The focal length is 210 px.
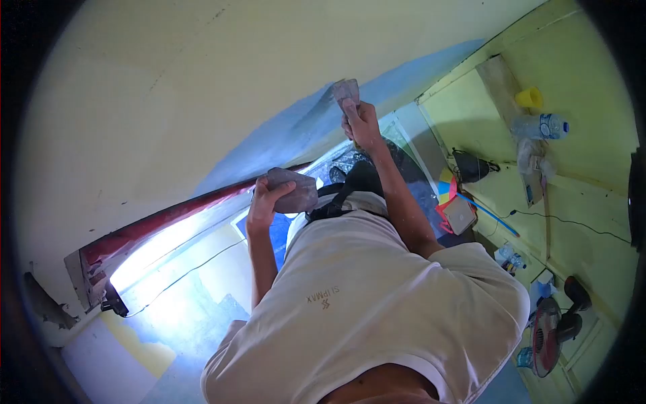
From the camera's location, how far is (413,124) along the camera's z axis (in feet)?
6.09

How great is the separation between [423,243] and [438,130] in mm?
1747

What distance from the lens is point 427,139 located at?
1.85 metres

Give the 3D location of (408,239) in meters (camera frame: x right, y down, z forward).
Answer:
(0.167, 0.084, 0.412)

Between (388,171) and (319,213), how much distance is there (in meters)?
0.17

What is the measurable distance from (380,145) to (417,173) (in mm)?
1757

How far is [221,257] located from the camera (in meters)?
2.44

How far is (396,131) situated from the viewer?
189.4 centimetres

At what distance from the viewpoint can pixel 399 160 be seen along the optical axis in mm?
1994

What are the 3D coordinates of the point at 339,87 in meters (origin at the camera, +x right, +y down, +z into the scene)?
(0.017, -0.204, 0.331)

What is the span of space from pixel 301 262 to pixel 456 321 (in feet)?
0.75

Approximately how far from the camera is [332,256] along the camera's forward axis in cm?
28.7

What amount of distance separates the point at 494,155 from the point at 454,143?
0.53m

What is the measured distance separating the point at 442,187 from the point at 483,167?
2.574 ft

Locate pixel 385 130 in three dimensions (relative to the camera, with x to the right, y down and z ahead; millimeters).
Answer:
(543, -683, 1889)

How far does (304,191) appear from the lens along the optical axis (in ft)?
1.36

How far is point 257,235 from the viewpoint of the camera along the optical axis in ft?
1.33

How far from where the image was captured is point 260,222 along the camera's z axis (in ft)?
1.30
